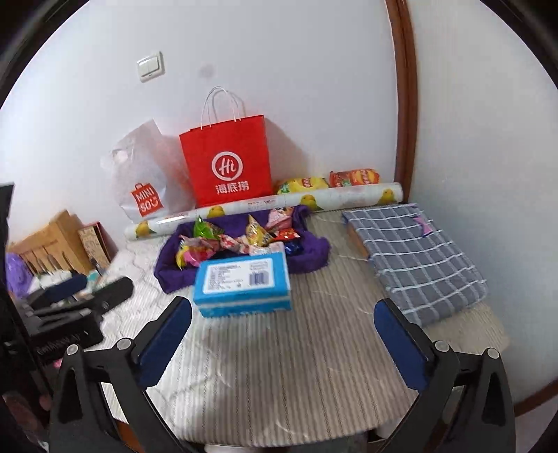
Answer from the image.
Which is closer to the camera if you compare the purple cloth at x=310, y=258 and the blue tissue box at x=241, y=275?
The blue tissue box.
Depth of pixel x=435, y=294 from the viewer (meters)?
Approx. 0.292 m.
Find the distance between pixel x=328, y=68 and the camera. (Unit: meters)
Approx. 0.486 m.
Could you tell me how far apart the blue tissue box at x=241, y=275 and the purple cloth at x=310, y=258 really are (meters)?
Approx. 0.133 m.
